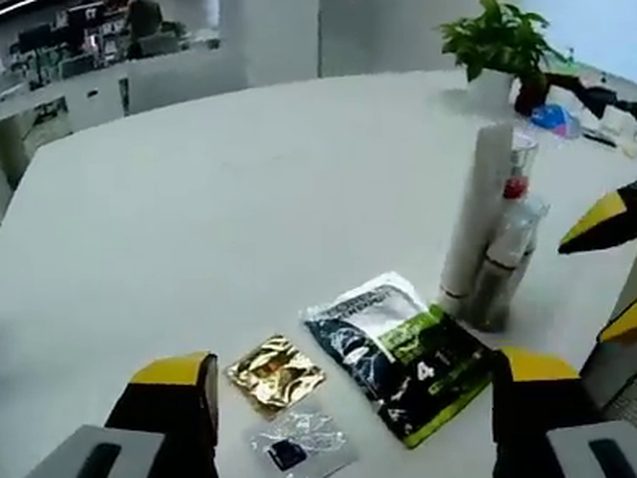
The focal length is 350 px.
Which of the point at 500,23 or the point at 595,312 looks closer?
the point at 595,312

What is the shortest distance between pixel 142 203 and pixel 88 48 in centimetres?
359.9

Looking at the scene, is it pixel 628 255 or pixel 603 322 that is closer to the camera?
pixel 603 322

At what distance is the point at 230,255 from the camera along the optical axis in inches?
15.50

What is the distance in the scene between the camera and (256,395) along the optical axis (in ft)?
0.832

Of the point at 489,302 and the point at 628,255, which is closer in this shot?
the point at 489,302

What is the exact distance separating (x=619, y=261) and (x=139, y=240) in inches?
26.04

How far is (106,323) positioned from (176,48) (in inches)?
144.97

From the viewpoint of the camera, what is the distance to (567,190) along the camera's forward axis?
0.505m

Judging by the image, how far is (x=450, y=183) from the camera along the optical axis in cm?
52.5

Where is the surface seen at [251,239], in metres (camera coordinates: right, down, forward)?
(-0.082, 0.001, 0.418)

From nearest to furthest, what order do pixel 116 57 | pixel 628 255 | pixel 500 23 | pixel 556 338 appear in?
pixel 556 338, pixel 628 255, pixel 500 23, pixel 116 57

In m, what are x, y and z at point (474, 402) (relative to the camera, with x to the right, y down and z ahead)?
(0.123, 0.135, 0.236)

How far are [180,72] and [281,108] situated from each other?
499mm

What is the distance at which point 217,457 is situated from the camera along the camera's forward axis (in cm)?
20.8

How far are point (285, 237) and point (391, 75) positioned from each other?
114.7 cm

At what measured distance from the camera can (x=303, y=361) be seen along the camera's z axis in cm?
28.0

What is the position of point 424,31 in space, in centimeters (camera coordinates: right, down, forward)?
(81.4, -161.0, 224.9)

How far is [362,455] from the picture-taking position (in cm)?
21.1

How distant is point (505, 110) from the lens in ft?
3.056

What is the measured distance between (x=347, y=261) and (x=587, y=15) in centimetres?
219.5

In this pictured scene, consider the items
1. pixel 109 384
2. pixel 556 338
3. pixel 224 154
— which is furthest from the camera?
pixel 224 154

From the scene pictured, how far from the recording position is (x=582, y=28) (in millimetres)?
1302
